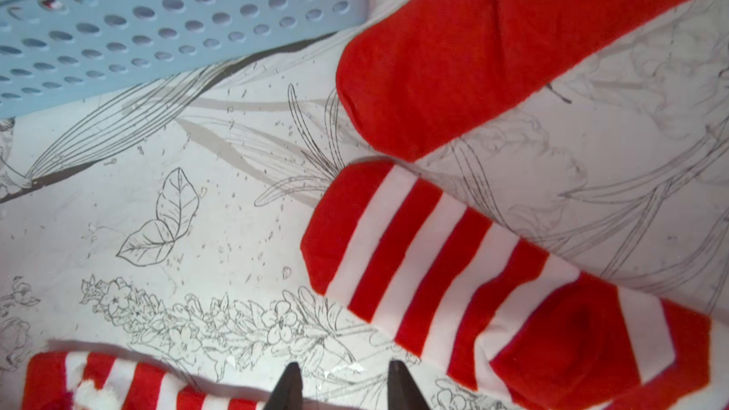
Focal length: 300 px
If sunlight bounced off a mirror at the red snowflake sock @ column 492, row 33 and landed on the Santa striped sock @ column 649, row 382, which way in the frame would the reflected light travel, left or right?
Answer: right
Laying a cloth over one half of the frame, left or right, which half leaves the red snowflake sock @ column 492, row 33 uncovered?
Answer: left
